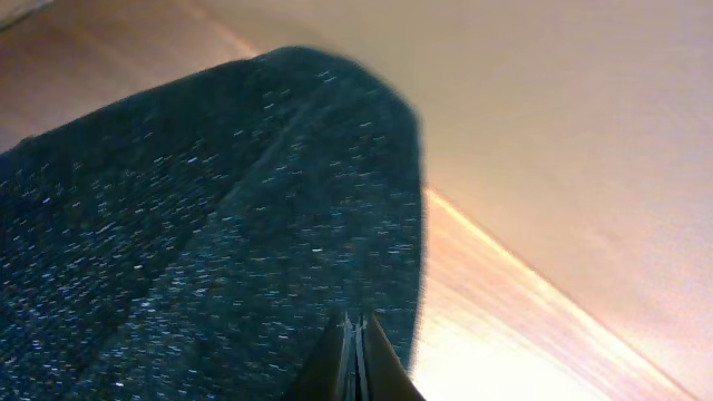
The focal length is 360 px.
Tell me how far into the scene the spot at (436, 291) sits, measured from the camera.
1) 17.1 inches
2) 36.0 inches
1) 17.1 inches

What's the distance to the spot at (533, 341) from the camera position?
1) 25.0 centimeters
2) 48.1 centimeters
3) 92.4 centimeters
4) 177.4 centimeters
2) 48.1 centimeters

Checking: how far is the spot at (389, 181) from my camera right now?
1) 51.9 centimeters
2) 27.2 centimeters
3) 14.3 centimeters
2) 27.2 centimeters

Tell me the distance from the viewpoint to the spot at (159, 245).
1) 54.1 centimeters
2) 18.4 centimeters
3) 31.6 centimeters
2) 18.4 centimeters

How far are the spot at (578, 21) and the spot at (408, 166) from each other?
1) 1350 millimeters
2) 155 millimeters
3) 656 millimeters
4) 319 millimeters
2) 155 millimeters

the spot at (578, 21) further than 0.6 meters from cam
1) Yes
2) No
2) No

